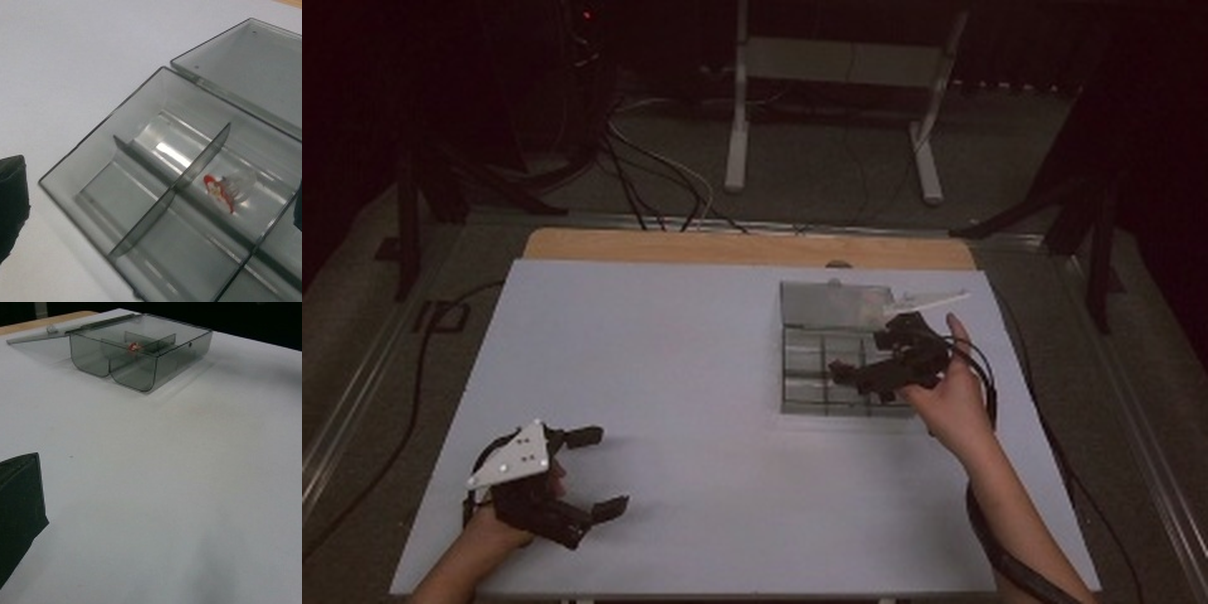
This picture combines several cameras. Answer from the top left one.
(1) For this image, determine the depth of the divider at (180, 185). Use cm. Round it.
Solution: 19 centimeters
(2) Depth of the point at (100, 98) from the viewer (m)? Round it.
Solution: 0.26 meters
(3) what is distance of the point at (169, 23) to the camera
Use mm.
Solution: 294 millimeters
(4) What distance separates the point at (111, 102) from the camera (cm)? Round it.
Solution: 25 centimeters
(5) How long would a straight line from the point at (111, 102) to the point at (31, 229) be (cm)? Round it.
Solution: 13 centimeters
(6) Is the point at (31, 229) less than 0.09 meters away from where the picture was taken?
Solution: no
